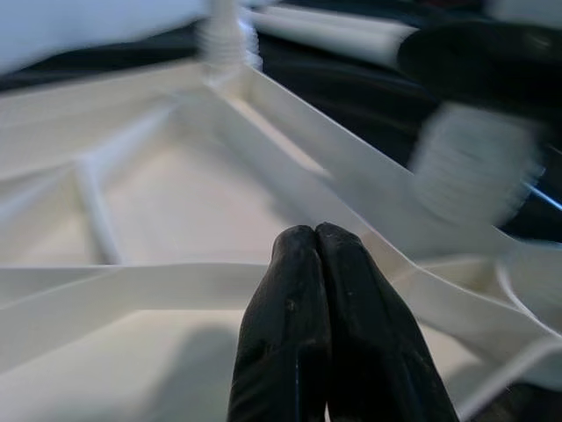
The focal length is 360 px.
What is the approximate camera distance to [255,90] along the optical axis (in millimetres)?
322

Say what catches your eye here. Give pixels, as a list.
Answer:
- rib (133,281)

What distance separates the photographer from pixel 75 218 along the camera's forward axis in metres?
0.20

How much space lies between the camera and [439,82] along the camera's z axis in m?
0.14

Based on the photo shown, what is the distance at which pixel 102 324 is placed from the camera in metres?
0.16

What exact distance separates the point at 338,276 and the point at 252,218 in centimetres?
13.5

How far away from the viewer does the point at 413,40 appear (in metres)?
0.13

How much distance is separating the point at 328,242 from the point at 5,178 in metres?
0.24

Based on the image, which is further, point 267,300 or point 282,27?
point 282,27

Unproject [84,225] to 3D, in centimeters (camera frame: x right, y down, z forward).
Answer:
(-11.4, 0.8, 20.1)

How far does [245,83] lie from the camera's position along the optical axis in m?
0.33

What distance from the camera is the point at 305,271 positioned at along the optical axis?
2.71 inches

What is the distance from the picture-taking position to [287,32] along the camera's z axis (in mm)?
494

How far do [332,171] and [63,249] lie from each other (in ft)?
0.55

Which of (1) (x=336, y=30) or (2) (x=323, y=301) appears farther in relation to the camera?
(1) (x=336, y=30)

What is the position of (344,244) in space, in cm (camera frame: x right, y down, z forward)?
(1.3, 0.8, 7.8)

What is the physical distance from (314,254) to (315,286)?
0.01 m
